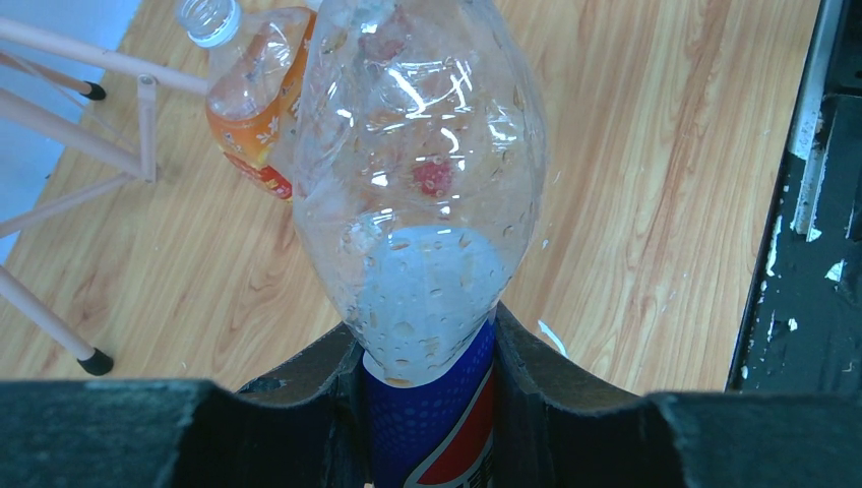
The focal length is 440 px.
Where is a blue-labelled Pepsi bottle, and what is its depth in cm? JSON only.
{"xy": [427, 203], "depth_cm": 6.8}
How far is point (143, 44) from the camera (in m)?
0.525
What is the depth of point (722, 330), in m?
0.288
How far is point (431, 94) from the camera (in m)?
0.068
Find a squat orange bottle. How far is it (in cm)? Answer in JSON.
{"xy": [254, 102], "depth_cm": 25.4}
